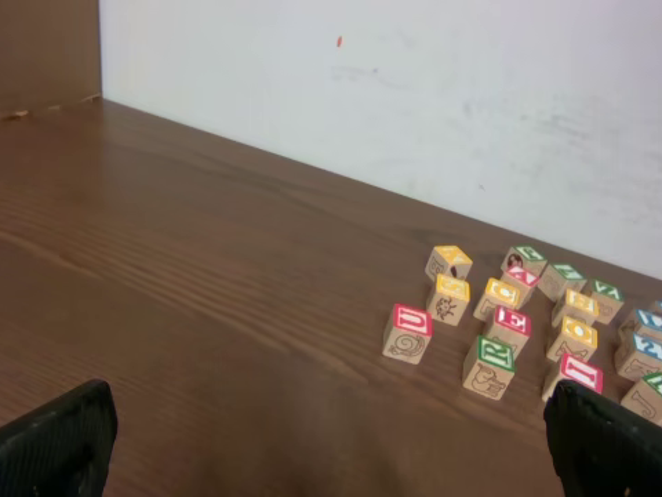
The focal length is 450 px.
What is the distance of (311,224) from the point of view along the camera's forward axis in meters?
0.496

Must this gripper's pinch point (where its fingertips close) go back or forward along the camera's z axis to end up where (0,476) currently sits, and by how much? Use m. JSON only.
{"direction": "back", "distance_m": 0.032}

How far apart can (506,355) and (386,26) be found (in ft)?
1.329

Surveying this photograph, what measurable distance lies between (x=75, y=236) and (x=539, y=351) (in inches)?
16.52

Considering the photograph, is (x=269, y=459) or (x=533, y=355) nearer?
(x=269, y=459)

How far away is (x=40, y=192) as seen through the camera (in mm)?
431

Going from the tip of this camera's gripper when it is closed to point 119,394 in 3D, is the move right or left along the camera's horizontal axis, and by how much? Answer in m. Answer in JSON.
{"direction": "left", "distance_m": 0.127}

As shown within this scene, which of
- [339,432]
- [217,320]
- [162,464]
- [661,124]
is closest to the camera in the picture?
[162,464]

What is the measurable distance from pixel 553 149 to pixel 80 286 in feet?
1.732

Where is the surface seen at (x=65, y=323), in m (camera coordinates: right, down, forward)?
(-0.182, 0.052, 0.304)

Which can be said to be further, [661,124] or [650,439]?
[661,124]

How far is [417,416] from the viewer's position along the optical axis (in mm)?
307

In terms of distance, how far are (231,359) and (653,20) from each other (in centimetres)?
53.4

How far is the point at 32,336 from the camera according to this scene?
0.289 meters

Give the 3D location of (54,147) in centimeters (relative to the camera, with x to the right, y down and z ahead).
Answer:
(-32.3, -11.8, 51.6)

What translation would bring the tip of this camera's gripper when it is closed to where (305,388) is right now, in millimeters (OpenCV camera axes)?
(-16, 62, 210)

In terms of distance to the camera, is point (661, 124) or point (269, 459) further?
point (661, 124)

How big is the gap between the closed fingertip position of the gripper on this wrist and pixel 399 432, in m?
0.219

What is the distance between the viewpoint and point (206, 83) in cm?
63.4

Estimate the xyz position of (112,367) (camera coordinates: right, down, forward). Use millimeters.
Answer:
(-140, 76, 284)

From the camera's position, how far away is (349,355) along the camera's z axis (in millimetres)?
340

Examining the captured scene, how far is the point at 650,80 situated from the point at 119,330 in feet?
1.899

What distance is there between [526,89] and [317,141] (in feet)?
0.888

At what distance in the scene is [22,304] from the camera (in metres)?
0.310

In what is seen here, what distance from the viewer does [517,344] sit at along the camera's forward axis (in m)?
0.365

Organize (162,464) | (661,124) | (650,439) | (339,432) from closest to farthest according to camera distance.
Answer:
(650,439)
(162,464)
(339,432)
(661,124)

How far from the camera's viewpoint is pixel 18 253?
0.353 meters
